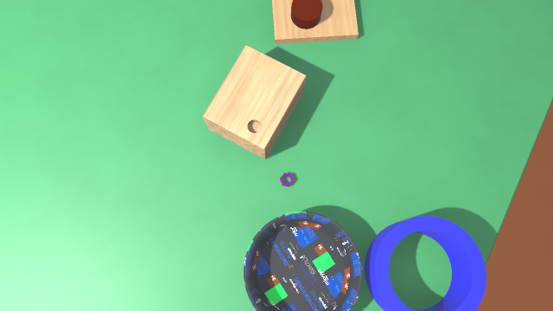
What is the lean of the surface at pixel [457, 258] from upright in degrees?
Approx. 0 degrees
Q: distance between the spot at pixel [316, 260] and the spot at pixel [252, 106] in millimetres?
Approx. 167 millimetres
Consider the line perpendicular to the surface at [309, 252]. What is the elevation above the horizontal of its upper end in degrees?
Approx. 90 degrees
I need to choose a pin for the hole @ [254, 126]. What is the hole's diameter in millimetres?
Approx. 14 millimetres
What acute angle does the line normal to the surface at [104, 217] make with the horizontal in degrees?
Approx. 90 degrees
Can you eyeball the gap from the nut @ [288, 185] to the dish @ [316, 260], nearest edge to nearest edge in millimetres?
Approx. 35 millimetres
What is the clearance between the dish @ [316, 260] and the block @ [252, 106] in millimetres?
Approx. 65 millimetres
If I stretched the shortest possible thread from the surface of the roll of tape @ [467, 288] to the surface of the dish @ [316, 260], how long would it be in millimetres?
Approx. 9 millimetres
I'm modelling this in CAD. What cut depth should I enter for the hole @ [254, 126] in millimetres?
Approx. 7 millimetres
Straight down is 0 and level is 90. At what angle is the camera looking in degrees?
Approx. 13 degrees
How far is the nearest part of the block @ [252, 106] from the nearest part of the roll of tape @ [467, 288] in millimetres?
Approx. 139 millimetres
